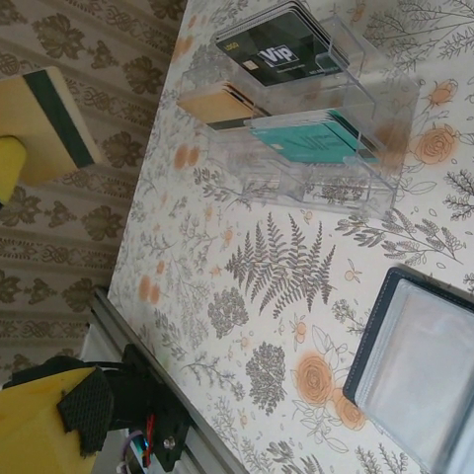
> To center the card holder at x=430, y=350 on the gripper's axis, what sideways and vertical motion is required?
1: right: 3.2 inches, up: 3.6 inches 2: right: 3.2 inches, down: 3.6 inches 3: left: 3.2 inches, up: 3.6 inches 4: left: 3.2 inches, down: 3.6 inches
2
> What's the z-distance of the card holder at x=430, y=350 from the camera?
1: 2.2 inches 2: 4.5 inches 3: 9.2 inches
3
